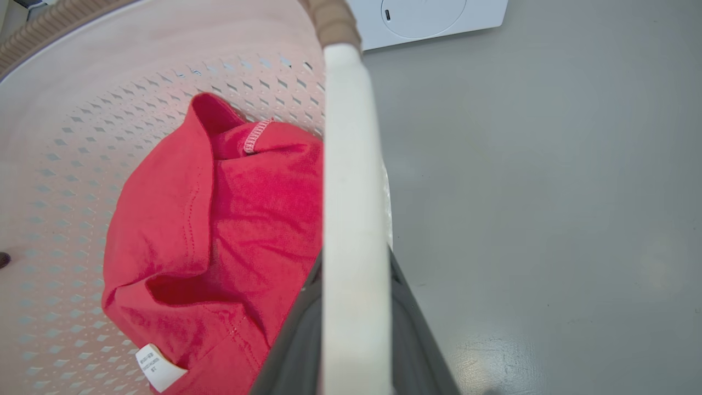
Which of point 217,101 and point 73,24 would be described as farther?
point 217,101

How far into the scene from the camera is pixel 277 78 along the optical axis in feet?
0.459

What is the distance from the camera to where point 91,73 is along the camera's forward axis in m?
0.133

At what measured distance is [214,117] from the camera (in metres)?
0.163

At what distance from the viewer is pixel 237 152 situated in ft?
0.533

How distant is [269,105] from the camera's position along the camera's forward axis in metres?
0.157

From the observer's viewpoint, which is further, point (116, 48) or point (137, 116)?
point (137, 116)

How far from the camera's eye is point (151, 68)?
137 millimetres

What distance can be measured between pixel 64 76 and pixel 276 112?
0.357ft

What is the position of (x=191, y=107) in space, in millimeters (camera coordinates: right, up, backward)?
(-92, 53, -152)

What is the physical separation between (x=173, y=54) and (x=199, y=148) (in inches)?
2.06

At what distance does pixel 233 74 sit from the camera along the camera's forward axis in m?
0.140

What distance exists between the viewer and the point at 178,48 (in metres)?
0.126

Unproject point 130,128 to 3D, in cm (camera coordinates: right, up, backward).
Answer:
(-14.9, 4.8, -17.5)

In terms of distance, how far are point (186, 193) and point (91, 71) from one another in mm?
78

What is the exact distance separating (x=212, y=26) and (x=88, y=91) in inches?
3.65

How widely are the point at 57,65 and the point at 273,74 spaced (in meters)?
0.105

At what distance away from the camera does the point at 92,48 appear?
119 mm

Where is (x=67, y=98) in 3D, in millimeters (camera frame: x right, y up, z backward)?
(-161, 58, -143)

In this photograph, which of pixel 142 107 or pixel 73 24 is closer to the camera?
pixel 73 24

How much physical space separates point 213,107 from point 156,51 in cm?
3.9
